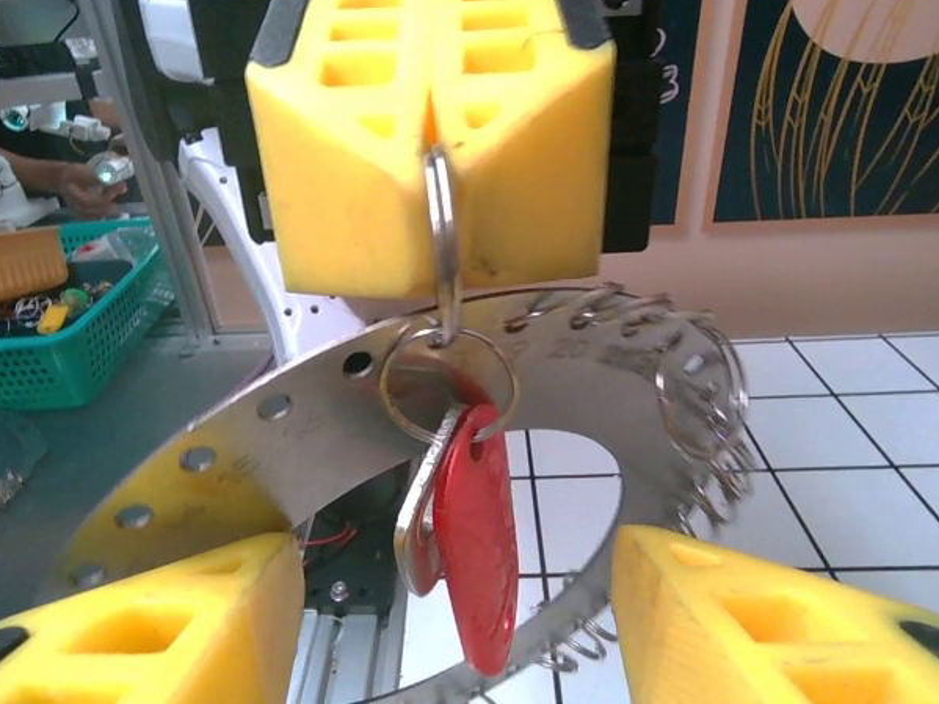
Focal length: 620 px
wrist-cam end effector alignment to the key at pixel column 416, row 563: 0.006 m left, then 0.003 m down
